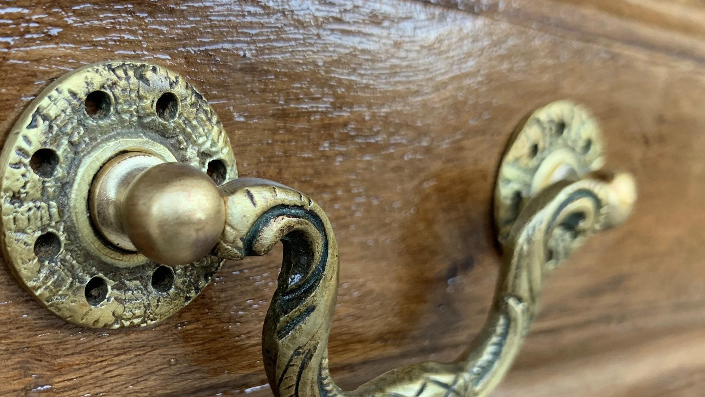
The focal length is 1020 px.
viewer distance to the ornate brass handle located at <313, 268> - 14 centimetres
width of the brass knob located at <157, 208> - 1 centimetre
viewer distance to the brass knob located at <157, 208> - 12 centimetres
